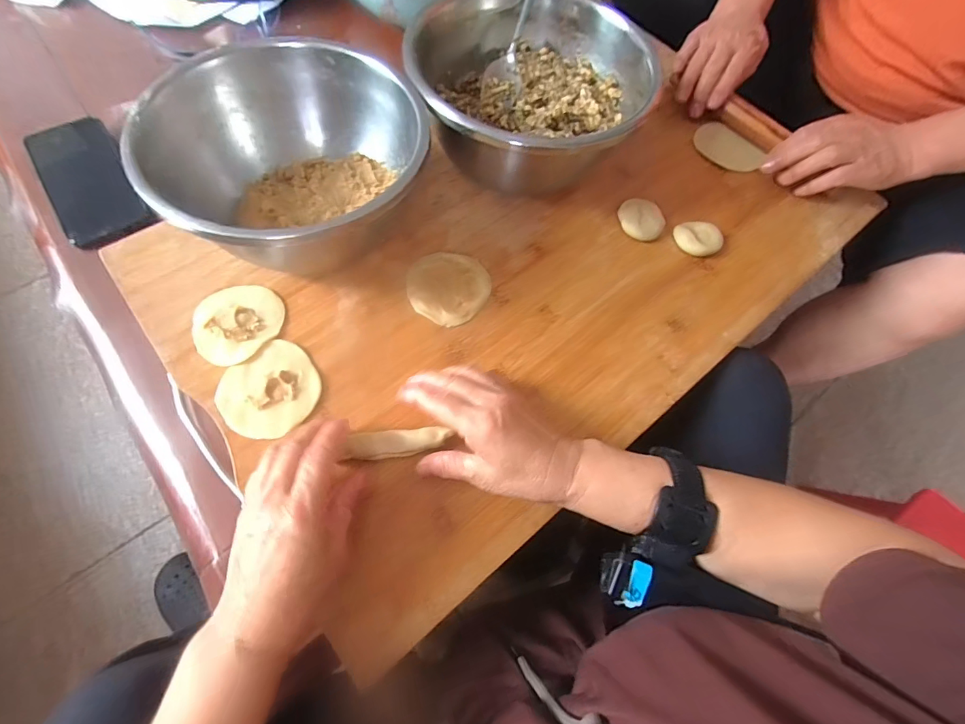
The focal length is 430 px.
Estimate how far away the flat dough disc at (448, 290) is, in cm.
41.5
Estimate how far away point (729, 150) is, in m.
0.52
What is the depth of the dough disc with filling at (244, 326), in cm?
38.1
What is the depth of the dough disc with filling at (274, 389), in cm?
36.0
